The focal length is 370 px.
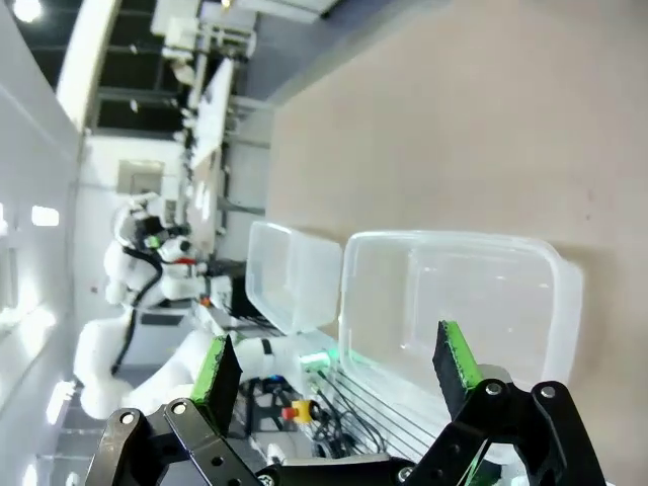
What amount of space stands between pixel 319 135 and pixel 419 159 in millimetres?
374

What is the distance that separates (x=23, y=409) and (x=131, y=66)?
456.4cm

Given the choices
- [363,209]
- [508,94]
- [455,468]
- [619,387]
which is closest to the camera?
[455,468]

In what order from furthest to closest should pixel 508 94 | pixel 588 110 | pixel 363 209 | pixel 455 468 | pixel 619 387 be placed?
1. pixel 363 209
2. pixel 508 94
3. pixel 588 110
4. pixel 619 387
5. pixel 455 468

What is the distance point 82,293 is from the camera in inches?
175.87

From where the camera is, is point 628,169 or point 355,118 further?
point 355,118

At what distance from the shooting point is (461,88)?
1.499 ft

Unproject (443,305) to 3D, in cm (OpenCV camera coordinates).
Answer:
(16.4, 7.5, 48.5)

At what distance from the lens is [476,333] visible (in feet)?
1.413

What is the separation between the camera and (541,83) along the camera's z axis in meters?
0.343

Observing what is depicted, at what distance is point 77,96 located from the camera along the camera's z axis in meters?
3.857

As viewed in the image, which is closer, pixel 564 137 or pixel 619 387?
pixel 619 387

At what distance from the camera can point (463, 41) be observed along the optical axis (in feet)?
1.463

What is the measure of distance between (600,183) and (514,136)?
5.02 inches

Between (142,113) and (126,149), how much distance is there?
552mm

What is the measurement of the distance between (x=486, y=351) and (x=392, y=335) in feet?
0.625

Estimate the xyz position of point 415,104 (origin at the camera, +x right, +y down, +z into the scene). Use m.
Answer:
(0.146, -0.234, 0.545)

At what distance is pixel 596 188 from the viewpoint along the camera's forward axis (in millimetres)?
293

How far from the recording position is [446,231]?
488 mm

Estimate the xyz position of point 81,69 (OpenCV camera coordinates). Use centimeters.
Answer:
(-329.6, -246.3, 377.9)

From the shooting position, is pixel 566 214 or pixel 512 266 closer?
pixel 566 214

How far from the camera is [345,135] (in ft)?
2.409

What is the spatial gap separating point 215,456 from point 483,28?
0.547 meters
